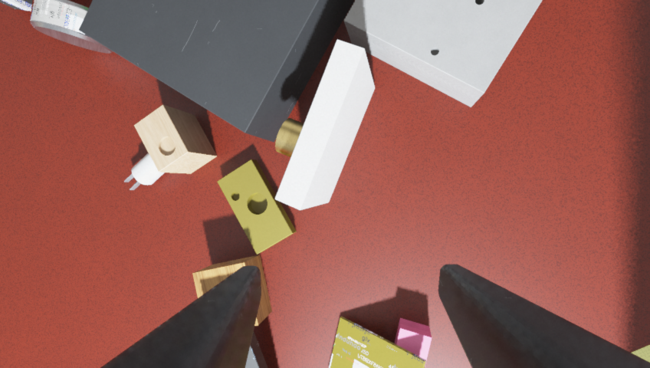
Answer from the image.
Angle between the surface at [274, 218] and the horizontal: 0 degrees
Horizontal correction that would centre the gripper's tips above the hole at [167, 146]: 24 centimetres
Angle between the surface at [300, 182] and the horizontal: 0 degrees
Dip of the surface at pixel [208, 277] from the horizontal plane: 0 degrees
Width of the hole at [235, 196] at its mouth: 1 centimetre
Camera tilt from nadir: 12 degrees
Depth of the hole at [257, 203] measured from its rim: 1 centimetre
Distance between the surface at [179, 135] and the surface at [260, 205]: 12 centimetres
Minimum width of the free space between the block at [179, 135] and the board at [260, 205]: 3 centimetres
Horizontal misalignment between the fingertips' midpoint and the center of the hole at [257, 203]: 15 centimetres
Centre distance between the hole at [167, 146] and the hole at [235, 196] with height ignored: 8 centimetres
